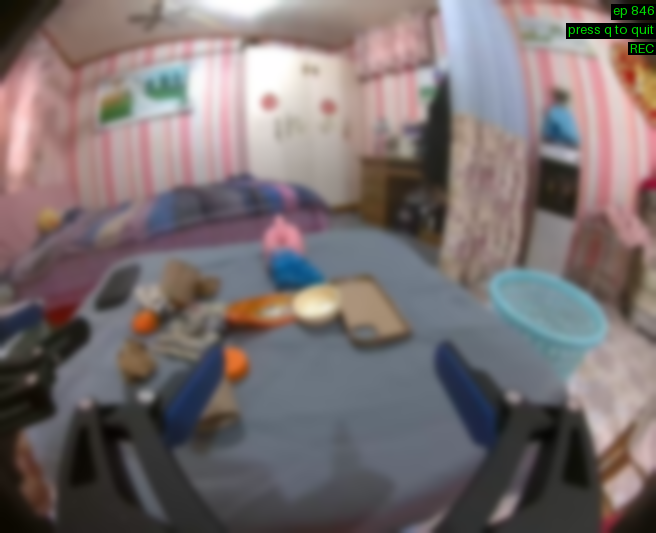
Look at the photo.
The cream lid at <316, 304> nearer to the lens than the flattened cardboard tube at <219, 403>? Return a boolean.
False

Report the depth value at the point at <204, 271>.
About 44.7 cm from the camera.

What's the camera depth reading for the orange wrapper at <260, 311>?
The orange wrapper at <260, 311> sits about 33.5 cm away.

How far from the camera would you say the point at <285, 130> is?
It's about 249.2 cm away.

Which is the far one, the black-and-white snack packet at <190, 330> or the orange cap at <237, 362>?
The black-and-white snack packet is the farther one.

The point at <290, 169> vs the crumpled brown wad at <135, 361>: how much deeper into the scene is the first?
It's 248.9 cm deeper.

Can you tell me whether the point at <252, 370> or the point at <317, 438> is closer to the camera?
The point at <317, 438> sits closer.

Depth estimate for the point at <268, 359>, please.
25.5 cm, roughly.

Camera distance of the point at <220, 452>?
Depth: 15.1 cm.

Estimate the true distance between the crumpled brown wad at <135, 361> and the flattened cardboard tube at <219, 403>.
12.1 cm or so.

